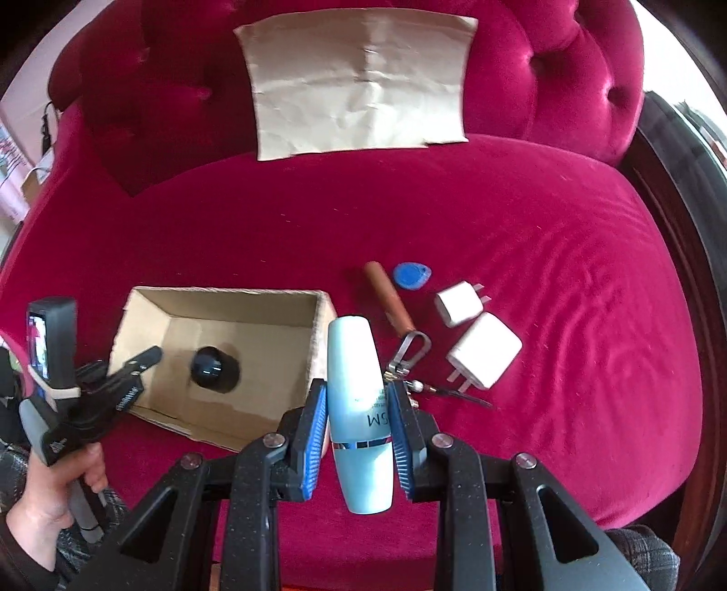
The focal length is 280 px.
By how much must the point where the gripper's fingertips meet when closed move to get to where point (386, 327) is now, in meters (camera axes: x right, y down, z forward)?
(0.022, -0.025, 0.118)

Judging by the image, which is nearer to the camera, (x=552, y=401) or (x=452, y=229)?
(x=552, y=401)

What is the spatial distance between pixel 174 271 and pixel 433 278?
0.31m

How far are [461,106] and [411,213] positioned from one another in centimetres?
23.4

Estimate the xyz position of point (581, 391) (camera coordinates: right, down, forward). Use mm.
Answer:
(223, 77, 205)

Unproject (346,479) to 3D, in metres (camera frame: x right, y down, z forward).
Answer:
(-0.006, 0.071, 0.104)

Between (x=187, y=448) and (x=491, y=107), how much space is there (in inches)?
23.90

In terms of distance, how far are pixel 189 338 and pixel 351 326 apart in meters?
0.22

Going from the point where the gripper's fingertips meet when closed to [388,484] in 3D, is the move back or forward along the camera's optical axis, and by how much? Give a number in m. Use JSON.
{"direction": "back", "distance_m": 0.024}

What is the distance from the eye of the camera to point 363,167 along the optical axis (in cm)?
32.5

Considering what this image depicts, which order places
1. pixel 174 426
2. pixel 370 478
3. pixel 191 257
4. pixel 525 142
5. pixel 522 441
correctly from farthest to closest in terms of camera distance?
pixel 525 142
pixel 191 257
pixel 522 441
pixel 174 426
pixel 370 478

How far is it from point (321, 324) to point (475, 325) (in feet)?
0.42

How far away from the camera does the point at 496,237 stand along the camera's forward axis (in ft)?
0.88

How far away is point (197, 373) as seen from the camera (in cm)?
20.4

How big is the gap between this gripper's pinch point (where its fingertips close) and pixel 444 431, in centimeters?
12.2

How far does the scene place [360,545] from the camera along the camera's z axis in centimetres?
17.9

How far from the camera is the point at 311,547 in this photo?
180mm

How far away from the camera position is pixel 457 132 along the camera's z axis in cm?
33.2

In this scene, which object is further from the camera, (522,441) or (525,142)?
(525,142)

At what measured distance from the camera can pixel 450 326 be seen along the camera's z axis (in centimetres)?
23.6

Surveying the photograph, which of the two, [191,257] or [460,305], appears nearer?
[460,305]

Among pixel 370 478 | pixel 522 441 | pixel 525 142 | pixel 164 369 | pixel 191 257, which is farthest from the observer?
pixel 525 142

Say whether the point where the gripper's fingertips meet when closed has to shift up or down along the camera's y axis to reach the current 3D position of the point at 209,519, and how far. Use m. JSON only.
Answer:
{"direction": "down", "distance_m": 0.018}

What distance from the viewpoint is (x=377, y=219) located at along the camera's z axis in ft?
0.95

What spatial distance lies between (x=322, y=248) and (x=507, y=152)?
0.31m

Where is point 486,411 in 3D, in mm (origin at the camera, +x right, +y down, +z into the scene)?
(109, 84, 212)

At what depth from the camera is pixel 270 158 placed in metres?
0.35
